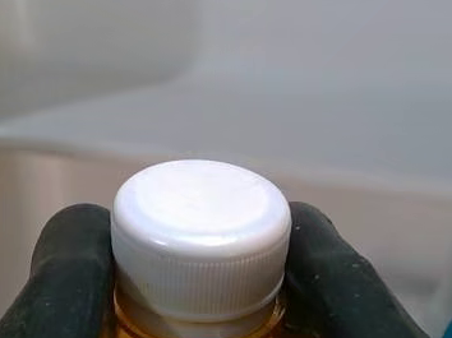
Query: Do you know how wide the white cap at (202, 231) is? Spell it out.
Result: one inch
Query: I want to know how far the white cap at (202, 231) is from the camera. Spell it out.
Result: three inches
